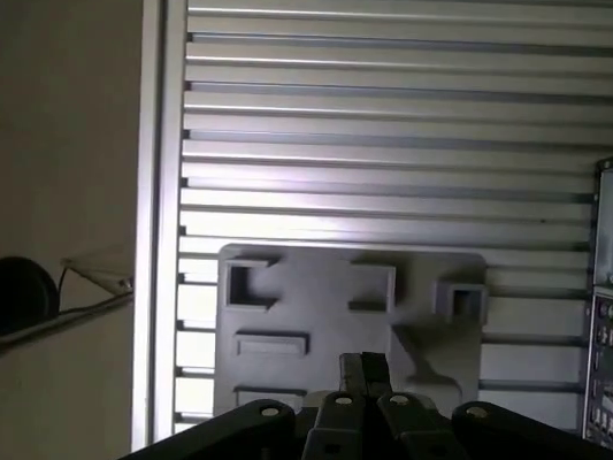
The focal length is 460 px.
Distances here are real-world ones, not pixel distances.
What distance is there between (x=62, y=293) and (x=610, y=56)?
1.251 meters

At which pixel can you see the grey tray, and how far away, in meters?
[338,312], 0.366 meters

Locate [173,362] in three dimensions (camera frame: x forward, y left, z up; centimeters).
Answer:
(38.3, 11.2, -11.2)

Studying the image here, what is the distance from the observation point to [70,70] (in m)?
1.190

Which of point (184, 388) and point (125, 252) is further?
point (125, 252)

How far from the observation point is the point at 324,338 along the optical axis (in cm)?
36.6

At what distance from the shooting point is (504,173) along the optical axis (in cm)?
36.3

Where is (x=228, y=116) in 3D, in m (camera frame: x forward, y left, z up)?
(0.379, 0.064, 0.092)

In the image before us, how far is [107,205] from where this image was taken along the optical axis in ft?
3.884

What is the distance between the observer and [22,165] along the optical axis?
1.207 metres

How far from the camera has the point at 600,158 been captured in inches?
14.04

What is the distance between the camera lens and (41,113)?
3.935 ft

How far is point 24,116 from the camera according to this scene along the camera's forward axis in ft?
3.950

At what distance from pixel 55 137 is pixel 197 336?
1038mm

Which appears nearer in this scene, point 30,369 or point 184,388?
point 184,388

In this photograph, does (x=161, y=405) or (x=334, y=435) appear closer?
(x=334, y=435)

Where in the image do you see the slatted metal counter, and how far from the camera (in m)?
[395, 138], 0.369 m

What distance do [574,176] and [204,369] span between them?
345mm

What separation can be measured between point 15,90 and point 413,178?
122.4 cm
